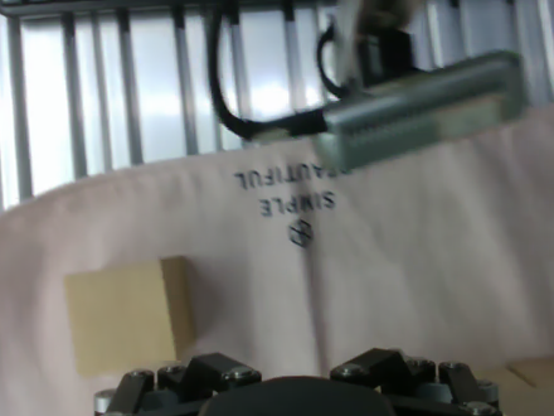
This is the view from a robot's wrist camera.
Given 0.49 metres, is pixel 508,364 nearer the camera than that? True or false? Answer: True
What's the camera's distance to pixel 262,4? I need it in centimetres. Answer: 41.1 centimetres or so.
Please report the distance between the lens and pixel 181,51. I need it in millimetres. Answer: Estimated at 414 millimetres.
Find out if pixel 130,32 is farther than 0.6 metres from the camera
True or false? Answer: False
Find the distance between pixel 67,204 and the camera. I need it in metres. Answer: About 0.400 metres from the camera.
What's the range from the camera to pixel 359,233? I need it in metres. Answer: I'd estimate 0.394 metres.
